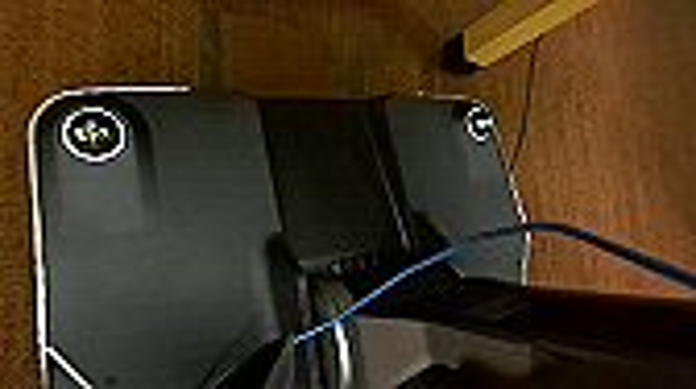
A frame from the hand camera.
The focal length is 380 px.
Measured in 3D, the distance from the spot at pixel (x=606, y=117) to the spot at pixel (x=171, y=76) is 148.0 centimetres.
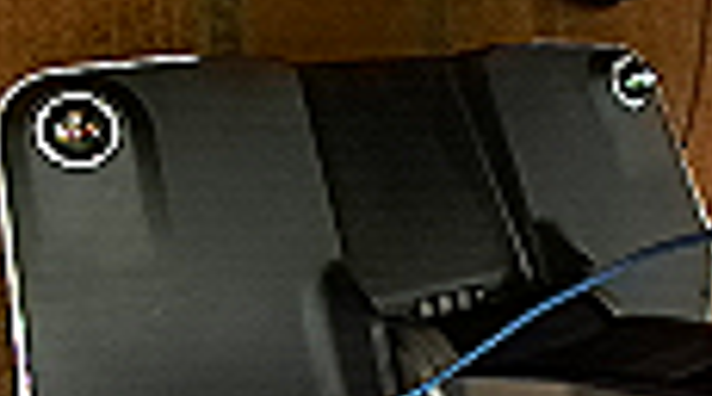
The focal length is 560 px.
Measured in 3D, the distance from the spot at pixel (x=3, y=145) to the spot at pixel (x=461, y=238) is 36.3 centimetres.
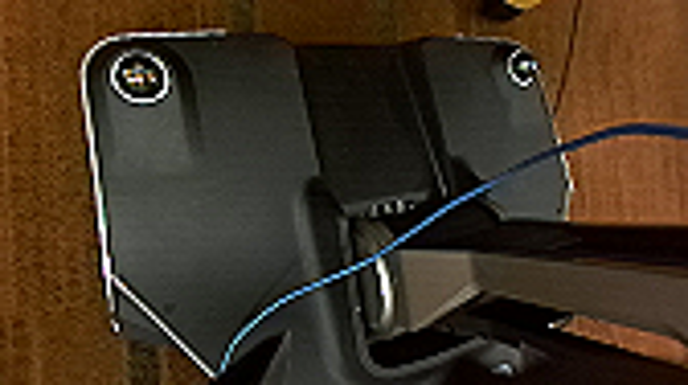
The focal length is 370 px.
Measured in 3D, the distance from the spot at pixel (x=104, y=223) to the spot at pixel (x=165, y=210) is 5.4 centimetres.
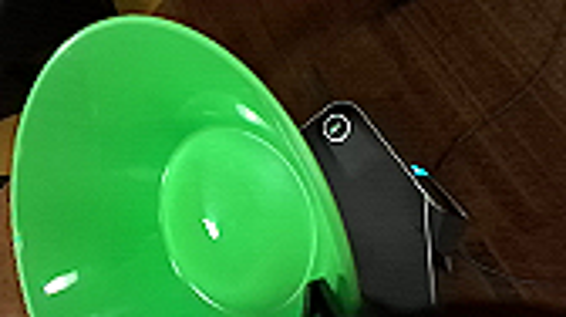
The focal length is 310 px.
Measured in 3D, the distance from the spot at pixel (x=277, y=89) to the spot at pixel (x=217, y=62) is 88.5 centimetres.
